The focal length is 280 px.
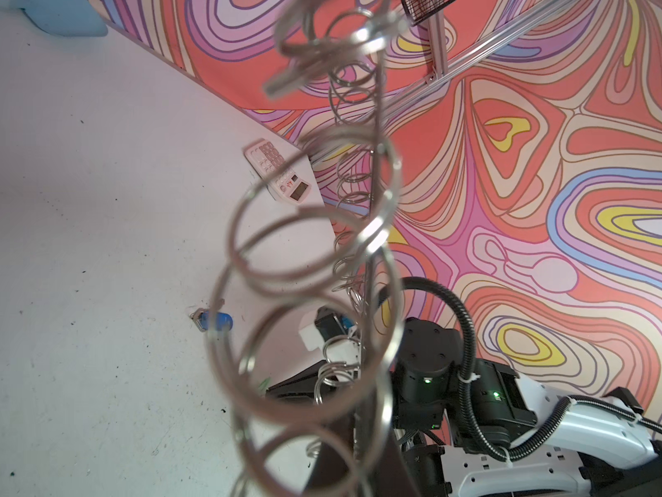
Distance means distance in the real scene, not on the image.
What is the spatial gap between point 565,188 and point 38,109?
35.93 inches

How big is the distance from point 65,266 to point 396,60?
29.08 inches

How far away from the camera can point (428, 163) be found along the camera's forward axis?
775mm

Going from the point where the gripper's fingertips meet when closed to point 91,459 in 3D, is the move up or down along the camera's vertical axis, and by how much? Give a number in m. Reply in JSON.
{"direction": "down", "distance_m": 0.103}

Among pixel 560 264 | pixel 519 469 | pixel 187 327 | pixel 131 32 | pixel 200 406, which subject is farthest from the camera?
pixel 560 264

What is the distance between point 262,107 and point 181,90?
22.8 centimetres

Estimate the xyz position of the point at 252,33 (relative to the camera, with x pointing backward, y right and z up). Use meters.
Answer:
(-0.527, -0.143, 0.373)

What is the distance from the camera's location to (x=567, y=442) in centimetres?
30.6

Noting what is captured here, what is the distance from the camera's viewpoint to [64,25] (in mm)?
345

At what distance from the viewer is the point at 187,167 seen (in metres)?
0.43

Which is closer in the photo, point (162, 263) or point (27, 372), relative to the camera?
point (27, 372)

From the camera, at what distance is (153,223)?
35.5cm

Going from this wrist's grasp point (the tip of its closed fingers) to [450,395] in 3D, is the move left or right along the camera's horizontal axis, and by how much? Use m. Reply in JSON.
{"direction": "right", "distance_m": 0.116}

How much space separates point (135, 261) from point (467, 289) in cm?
70.6

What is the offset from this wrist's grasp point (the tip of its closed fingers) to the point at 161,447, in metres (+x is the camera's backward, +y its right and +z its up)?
(-0.181, -0.163, -0.123)

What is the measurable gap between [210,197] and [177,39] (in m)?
0.27

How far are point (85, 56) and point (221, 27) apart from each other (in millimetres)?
225

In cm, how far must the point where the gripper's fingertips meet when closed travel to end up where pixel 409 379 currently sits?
19.1

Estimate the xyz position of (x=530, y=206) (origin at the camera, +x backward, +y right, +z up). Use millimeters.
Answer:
(-652, 504, 99)

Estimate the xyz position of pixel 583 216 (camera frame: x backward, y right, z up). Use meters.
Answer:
(-0.602, 0.599, 0.071)

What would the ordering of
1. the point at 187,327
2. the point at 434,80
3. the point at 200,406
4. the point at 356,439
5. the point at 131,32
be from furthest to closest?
the point at 434,80
the point at 131,32
the point at 187,327
the point at 200,406
the point at 356,439

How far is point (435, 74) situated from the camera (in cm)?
74.1

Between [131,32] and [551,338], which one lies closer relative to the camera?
[131,32]

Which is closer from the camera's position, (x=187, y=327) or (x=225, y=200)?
(x=187, y=327)

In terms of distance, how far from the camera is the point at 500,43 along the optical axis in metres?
0.69

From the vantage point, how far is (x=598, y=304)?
1.924 feet

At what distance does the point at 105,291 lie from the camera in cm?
28.7
